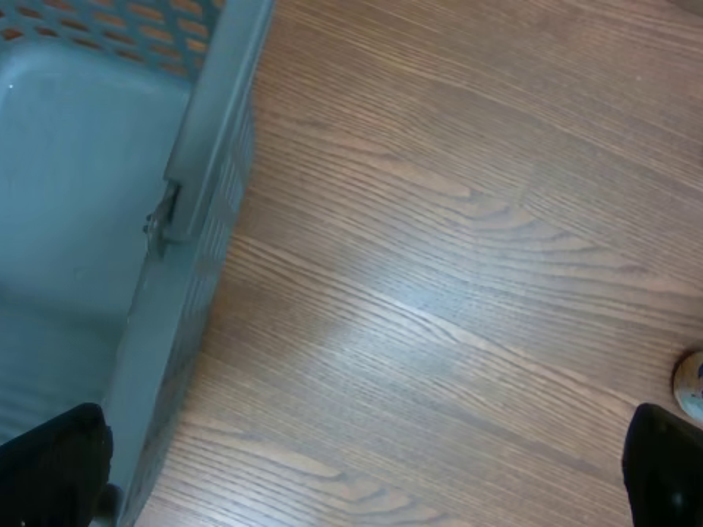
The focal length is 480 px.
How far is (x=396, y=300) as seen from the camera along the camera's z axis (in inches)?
17.18

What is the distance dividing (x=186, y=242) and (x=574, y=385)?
0.410m

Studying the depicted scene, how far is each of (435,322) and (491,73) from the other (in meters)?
0.242

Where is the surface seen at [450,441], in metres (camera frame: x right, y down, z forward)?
(0.090, 0.163, 0.434)

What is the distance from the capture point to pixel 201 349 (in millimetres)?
422

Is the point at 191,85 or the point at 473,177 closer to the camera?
the point at 191,85

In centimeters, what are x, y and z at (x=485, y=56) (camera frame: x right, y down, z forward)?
(12.8, -19.8, 45.4)

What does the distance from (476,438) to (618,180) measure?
11.02 inches

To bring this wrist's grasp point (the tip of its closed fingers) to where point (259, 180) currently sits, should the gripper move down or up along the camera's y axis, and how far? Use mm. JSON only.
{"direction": "up", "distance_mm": 109}

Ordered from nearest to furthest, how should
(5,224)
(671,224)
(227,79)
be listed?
(227,79), (5,224), (671,224)

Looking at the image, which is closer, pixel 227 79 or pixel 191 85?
pixel 227 79

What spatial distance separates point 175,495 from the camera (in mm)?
414

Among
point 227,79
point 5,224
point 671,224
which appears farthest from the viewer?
point 671,224

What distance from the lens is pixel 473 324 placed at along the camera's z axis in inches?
17.36

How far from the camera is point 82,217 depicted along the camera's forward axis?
401 millimetres

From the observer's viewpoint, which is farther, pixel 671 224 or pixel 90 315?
pixel 671 224

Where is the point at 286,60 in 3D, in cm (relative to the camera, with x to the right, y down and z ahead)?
(-6.0, -18.8, 44.0)

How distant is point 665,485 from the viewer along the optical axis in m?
0.076

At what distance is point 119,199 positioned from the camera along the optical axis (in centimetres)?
40.4

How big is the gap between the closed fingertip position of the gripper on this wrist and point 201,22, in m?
0.281

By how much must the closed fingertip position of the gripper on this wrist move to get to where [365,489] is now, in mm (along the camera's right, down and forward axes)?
(15, 170, 331)

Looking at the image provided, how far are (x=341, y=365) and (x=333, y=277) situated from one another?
3.14 inches

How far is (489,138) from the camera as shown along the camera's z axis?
0.451m

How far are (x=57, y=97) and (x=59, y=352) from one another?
21.9 cm

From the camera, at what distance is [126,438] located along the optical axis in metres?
0.157

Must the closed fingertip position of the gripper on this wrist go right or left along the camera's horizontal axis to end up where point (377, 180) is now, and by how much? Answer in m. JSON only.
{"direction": "right", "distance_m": 0.026}

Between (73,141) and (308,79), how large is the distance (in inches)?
8.36
